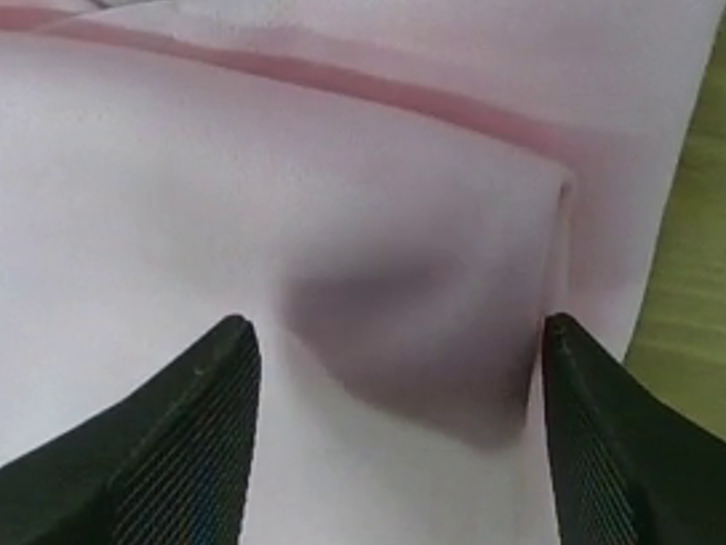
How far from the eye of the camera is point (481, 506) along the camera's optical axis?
0.552 feet

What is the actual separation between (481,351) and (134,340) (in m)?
0.061

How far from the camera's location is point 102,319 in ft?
0.596

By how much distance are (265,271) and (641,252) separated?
5.8 centimetres

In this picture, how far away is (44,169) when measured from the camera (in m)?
0.169

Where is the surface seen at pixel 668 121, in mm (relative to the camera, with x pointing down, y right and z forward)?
(-22, 45, 149)

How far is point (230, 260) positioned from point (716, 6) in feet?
0.267

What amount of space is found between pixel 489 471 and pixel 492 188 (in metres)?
0.047

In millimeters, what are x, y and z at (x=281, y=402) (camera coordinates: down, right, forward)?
(20, -13, 170)

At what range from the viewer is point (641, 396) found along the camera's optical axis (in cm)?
10.9

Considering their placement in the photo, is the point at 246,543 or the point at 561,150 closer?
the point at 561,150

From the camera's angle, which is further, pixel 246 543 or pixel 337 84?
pixel 246 543

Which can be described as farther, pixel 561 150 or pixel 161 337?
pixel 161 337

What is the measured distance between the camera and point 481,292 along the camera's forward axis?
15.4 centimetres

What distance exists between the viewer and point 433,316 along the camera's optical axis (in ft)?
0.515

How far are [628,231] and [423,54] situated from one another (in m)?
0.041

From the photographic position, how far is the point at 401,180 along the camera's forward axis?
0.151 meters

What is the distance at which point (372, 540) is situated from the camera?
17.5cm

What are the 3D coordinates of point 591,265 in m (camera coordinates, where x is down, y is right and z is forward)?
(-0.001, 0.036, 0.161)

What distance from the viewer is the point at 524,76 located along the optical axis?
15.0 centimetres

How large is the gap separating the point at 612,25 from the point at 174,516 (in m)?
0.088
